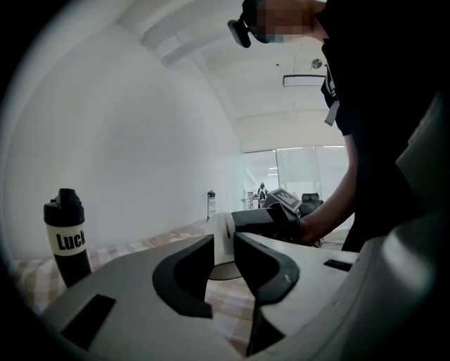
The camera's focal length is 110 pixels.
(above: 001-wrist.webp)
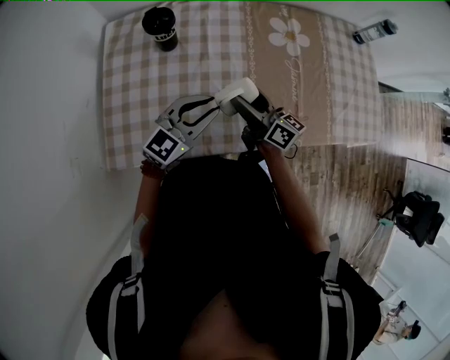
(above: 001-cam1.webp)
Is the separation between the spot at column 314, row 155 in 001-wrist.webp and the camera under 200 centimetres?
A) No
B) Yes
A) No
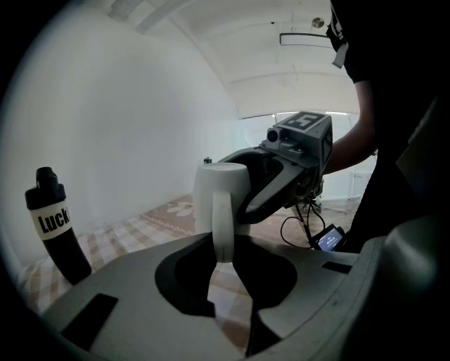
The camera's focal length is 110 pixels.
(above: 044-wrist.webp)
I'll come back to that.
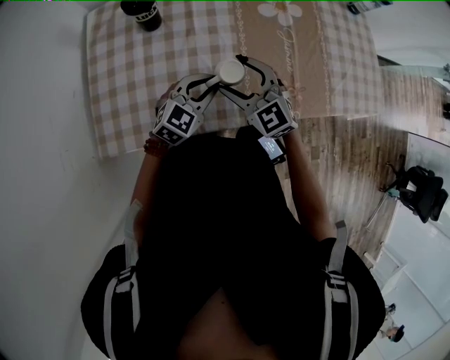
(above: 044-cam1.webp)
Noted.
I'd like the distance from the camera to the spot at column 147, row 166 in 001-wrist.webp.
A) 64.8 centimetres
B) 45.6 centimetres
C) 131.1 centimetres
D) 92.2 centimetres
B) 45.6 centimetres
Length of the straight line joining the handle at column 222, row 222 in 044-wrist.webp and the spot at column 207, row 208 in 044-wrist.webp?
2.5 centimetres
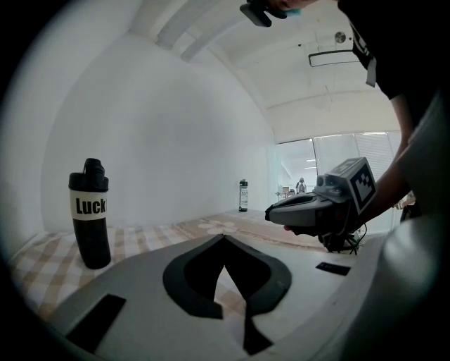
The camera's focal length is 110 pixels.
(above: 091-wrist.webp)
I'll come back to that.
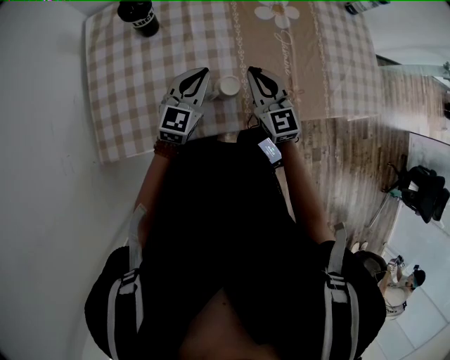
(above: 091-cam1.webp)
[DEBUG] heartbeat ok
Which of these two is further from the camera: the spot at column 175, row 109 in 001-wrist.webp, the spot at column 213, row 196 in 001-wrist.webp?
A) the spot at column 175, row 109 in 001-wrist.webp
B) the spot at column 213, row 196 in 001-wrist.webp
B) the spot at column 213, row 196 in 001-wrist.webp
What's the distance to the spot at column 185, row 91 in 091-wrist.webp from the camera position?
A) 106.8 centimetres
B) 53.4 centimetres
B) 53.4 centimetres
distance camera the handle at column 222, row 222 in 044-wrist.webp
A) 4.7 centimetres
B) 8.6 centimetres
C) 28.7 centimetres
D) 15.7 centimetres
B) 8.6 centimetres
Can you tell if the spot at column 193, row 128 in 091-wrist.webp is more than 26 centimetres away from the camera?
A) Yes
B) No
A) Yes
